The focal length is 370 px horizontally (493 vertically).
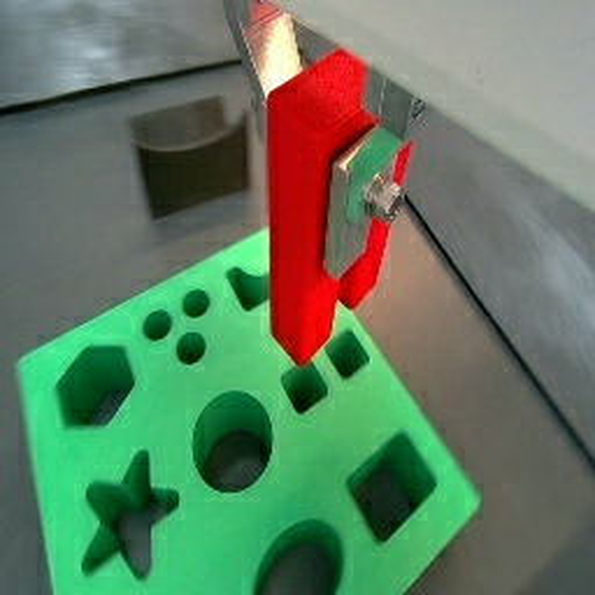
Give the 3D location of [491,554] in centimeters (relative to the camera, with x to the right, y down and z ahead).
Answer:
(14.4, 13.7, 25.8)

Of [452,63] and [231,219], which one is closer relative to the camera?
[452,63]

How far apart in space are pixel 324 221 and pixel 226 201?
1.030ft

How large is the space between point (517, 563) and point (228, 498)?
0.681 ft

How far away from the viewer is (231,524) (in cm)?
21.4

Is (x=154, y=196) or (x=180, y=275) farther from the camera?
(x=154, y=196)

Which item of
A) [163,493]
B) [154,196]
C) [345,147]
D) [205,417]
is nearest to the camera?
[345,147]

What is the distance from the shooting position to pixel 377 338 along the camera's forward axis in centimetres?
34.3

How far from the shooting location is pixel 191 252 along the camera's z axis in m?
0.38

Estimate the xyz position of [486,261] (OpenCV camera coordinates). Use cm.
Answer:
(19.9, -2.9, 36.7)

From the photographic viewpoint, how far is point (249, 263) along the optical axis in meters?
0.31

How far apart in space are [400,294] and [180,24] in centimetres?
45.0

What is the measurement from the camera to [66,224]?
394 millimetres

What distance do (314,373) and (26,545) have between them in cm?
21.8

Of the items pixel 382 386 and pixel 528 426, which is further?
pixel 528 426

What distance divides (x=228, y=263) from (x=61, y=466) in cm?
16.1

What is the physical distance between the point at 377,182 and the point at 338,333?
17.8 cm

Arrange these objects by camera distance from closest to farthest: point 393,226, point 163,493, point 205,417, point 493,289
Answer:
point 163,493 → point 205,417 → point 493,289 → point 393,226

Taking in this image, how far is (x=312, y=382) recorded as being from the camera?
279 mm

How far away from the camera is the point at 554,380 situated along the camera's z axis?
0.32 meters

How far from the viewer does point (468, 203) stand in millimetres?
389

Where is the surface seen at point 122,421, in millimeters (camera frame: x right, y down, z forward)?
(-112, 61, 240)

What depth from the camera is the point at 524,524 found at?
0.27 meters
